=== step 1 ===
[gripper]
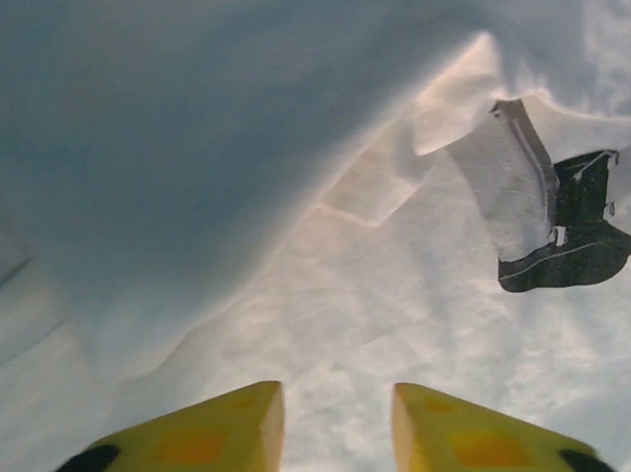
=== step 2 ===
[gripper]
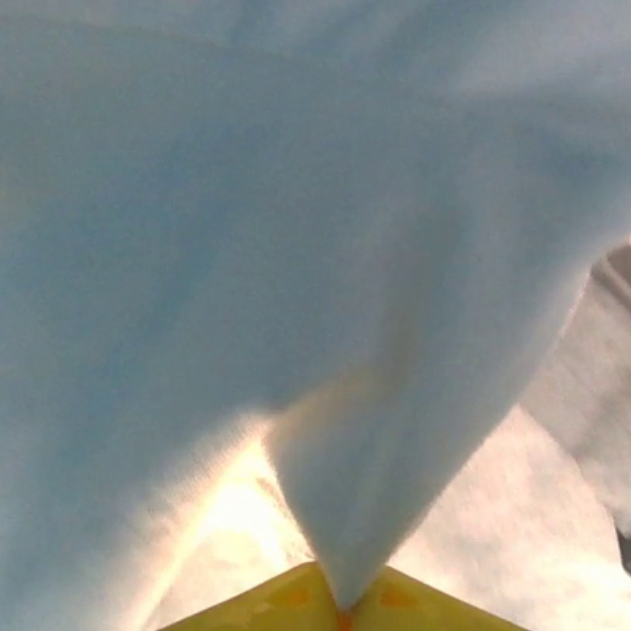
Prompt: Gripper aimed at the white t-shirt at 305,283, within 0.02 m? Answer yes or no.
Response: No.

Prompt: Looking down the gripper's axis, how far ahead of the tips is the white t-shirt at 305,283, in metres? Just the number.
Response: 0.05

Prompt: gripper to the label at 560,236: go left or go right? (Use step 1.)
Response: right

